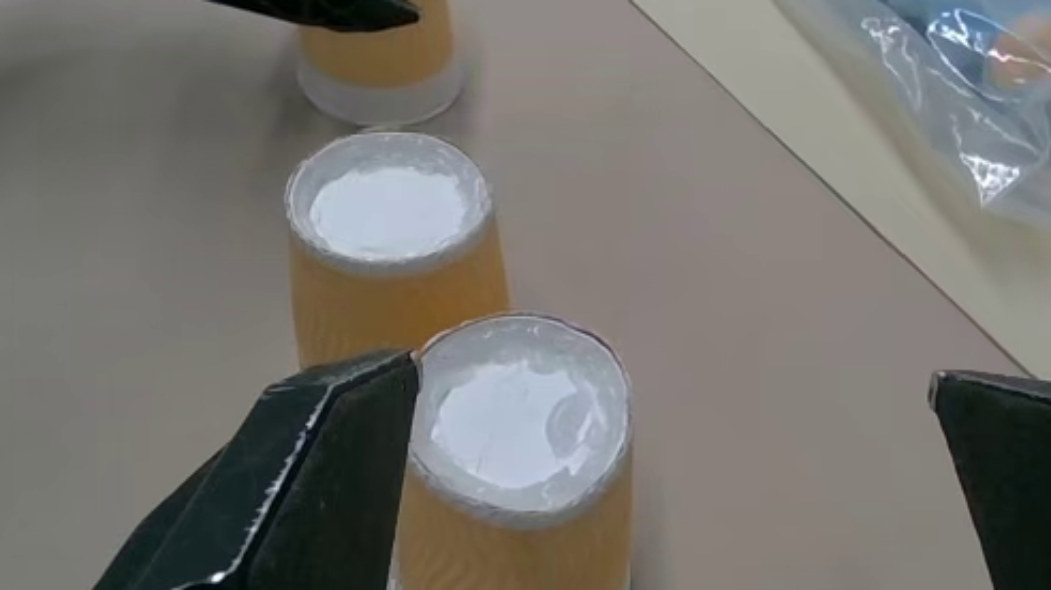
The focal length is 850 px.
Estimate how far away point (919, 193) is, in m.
0.386
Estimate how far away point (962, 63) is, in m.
0.394
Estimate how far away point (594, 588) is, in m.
0.206
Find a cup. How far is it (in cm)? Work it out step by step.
Position in the image: (396, 244)
Edge pixels: (292, 256), (497, 225)
Apparent span = √((497 − 292)² + (256 − 225)²) = 207 px
Physical span ≈ 5.3 cm
Depth = focal length × physical span / apparent span = 850 × 5.3 / 207 = 21.8 cm
